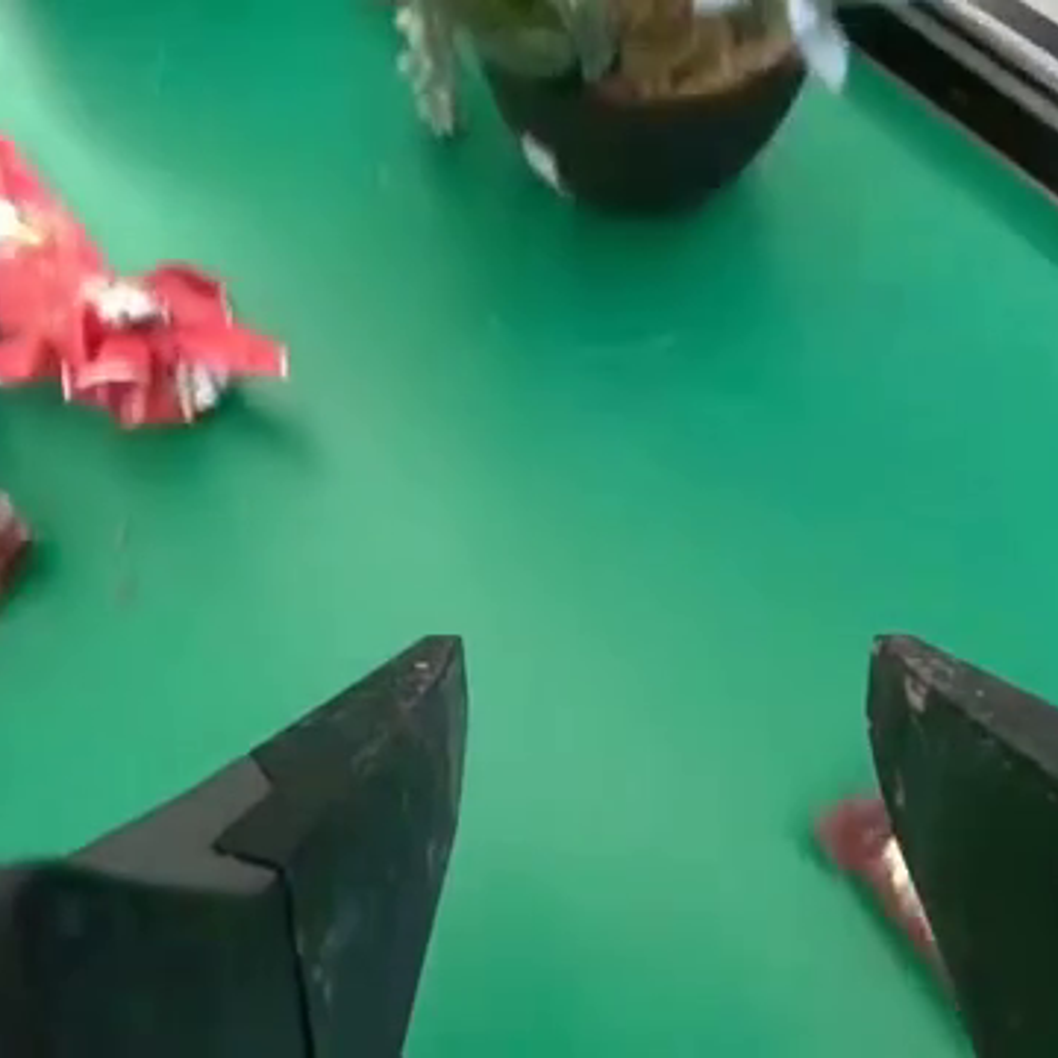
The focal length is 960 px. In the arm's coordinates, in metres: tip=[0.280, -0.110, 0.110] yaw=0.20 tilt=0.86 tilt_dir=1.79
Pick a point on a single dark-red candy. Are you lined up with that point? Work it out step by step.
Single dark-red candy: pixel (871, 862)
Going straight down, the gripper lands at: (637, 857)
Offset right in the image ≈ 0.052 m
Offset up in the image ≈ -0.001 m
Image right, in the arm's axes = (cos(yaw), sin(yaw)) = (cos(0.20), sin(0.20)) = (0.980, 0.199)
Image up, in the arm's axes = (-sin(yaw), cos(yaw)) = (-0.199, 0.980)
Move = offset right * image right + offset up * image up = 0.052 * (0.980, 0.199) + (-0.001) * (-0.199, 0.980) = (0.051, 0.009) m
New position = tip + move = (0.280, -0.110) + (0.051, 0.009) = (0.331, -0.101) m
Length of the move = sqrt(0.051^2 + 0.009^2) = 0.052 m
Lined up (within 0.02 m)? 0.052 >= 0.02, so no
